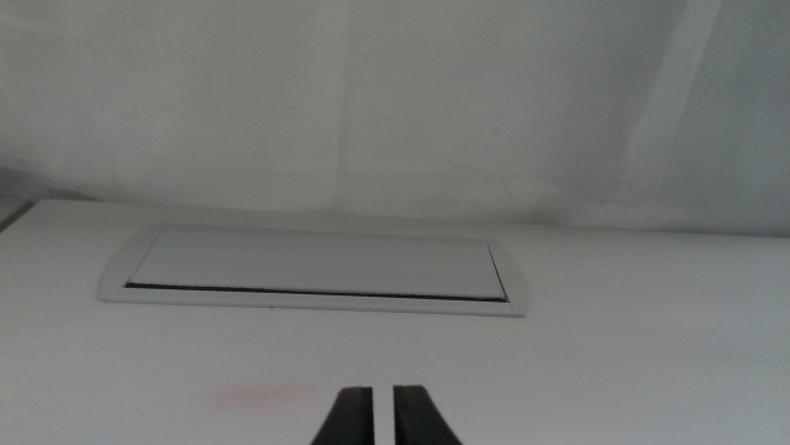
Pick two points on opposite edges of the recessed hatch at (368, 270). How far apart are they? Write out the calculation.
Real size ≈ 34.2 cm
Edges: (110, 262), (520, 276)
Apparent size = √((520 − 110)² + (276 − 262)²) = 410 px
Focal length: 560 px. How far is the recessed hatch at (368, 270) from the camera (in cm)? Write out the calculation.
Distance = focal length × real size ÷ apparent size = 560 × 34.2 ÷ 410 = 46.7 cm
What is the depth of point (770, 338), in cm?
43.6
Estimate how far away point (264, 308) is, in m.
0.417
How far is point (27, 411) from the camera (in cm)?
31.7
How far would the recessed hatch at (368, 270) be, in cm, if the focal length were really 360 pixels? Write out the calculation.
Distance = focal length × real size ÷ apparent size = 360 × 34.2 ÷ 410 = 30.0 cm
